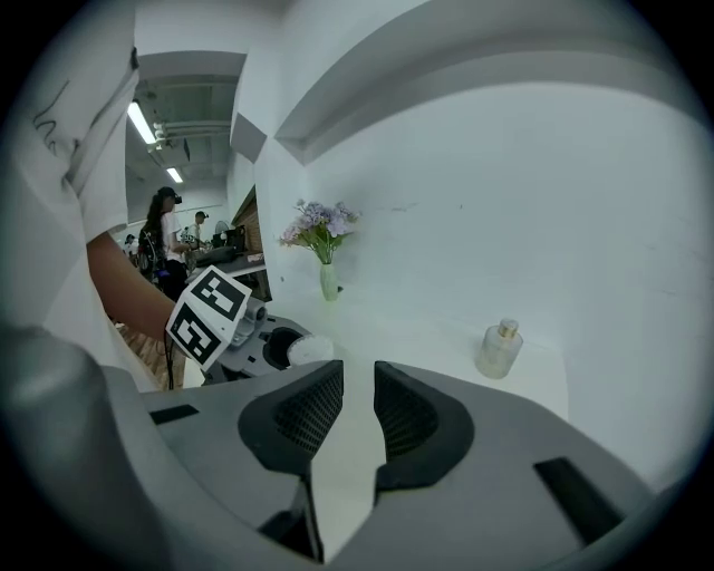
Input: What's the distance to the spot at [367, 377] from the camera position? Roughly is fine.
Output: Around 276mm.
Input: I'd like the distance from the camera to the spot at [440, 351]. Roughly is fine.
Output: Roughly 315mm.
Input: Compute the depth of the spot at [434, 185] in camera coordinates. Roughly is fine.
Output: The depth is 363mm.
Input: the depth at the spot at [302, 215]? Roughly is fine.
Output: Depth: 420mm.
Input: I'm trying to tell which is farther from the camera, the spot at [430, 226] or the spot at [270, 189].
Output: The farther one is the spot at [270, 189].
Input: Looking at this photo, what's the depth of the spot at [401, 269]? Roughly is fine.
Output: 502mm from the camera.
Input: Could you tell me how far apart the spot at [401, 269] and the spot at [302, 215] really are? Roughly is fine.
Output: 320mm
